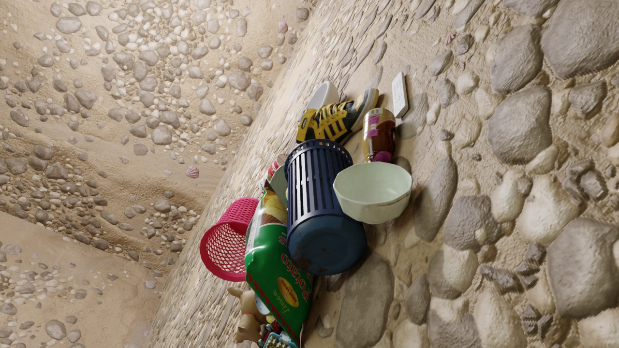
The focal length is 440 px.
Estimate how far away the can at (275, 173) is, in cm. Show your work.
Edges: (281, 154), (281, 198)
Real size: about 12.9 cm
Size in the image = 198 - 154 = 44 px
Distance from the camera = focal length * real size / size in the image = 440 * 12.9 / 44 = 129.0 cm
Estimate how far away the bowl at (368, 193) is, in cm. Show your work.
Edges: (333, 188), (411, 188)
Real size: about 11.8 cm
Size in the image = 411 - 333 = 78 px
Distance from the camera = focal length * real size / size in the image = 440 * 11.8 / 78 = 66.6 cm
